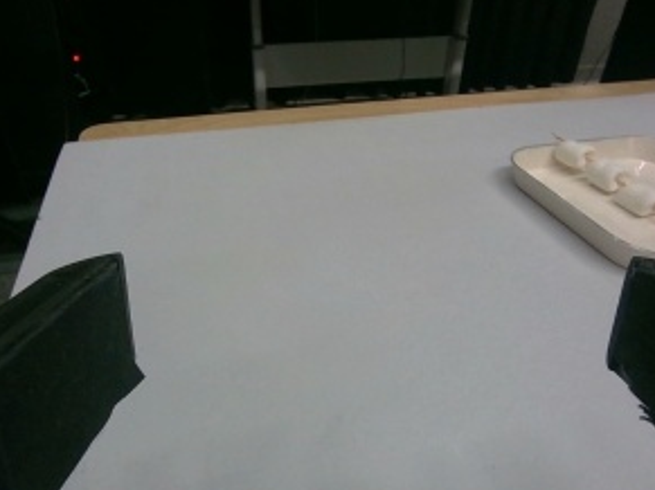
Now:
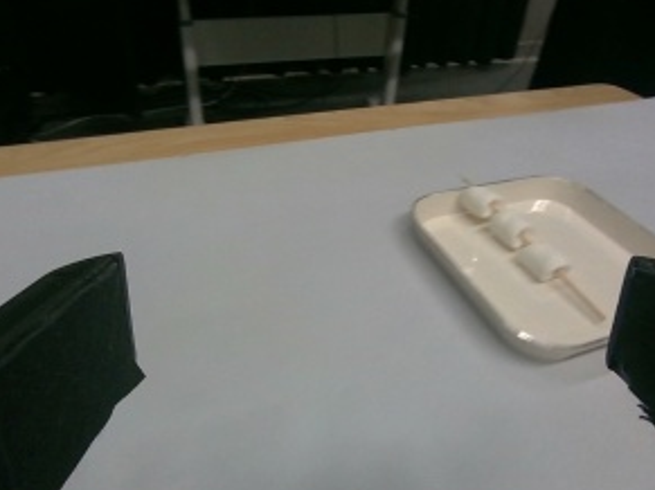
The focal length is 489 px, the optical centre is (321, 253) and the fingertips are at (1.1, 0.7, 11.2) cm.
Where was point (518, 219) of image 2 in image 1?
[613, 165]
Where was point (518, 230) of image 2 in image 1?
[615, 174]
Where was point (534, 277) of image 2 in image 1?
[633, 214]
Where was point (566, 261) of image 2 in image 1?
out of view
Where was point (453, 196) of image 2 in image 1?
[548, 151]
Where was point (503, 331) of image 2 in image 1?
[612, 246]
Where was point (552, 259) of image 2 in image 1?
[651, 194]
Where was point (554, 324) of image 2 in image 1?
out of view
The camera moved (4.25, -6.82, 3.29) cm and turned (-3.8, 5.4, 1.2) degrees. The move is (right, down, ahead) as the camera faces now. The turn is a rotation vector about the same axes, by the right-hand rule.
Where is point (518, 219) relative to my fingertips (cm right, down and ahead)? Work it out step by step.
Match in image 1: (613, 165)
Lens distortion: small
Without the rotation = (613, 165) rotated by (3.8, -5.4, -1.2) degrees = (555, 131)
Disparity in y = 131 - 219 = -88 px
Pixels from centre = 131 - 253 = -122 px
Depth = (focal length * move down - pixels from centre * move ahead) / disparity = (489 * (-6.82) - (-122) * 3.29) / (-88) = (-3334.98 - (-401.38)) / (-88) = -2933.6 / (-88) = 33.3 cm
Right of the camera = (x - centre x) * depth / focal length = (518 - 321) * 33.3 / 489 = 13.4 cm
Down from the camera = (y - centre y) * depth / focal length = (219 - 253) * 33.3 / 489 = -2.3 cm
From the fingertips = (right, down, depth) - fingertips = (13.4, -2.3, 33.3) - (1.1, 0.7, 11.2) = (12.3, -3.0, 22.1) cm
Between the fingers? no
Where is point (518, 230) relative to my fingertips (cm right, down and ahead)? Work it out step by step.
Match in image 1: (615, 174)
Lens distortion: small
Without the rotation = (615, 174) rotated by (3.8, -5.4, -1.2) degrees = (557, 140)
Disparity in y = 140 - 230 = -90 px
Pixels from centre = 140 - 253 = -113 px
Depth = (focal length * move down - pixels from centre * move ahead) / disparity = (489 * (-6.82) - (-113) * 3.29) / (-90) = (-3334.98 - (-371.77)) / (-90) = -2963.21 / (-90) = 32.9 cm
Right of the camera = (x - centre x) * depth / focal length = (518 - 321) * 32.9 / 489 = 13.3 cm
Down from the camera = (y - centre y) * depth / focal length = (230 - 253) * 32.9 / 489 = -1.5 cm
From the fingertips = (right, down, depth) - fingertips = (13.3, -1.5, 32.9) - (1.1, 0.7, 11.2) = (12.2, -2.2, 21.7) cm
Between the fingers? no
